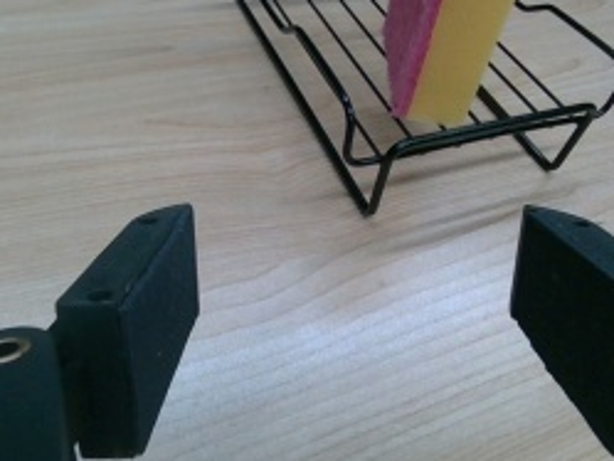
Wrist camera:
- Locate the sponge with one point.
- (x=457, y=16)
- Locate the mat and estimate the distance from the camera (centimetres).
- no mat in this image
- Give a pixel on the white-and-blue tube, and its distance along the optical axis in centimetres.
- no white-and-blue tube in this image
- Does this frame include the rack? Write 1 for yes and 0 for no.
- 1
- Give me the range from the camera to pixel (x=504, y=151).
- 27.7 centimeters
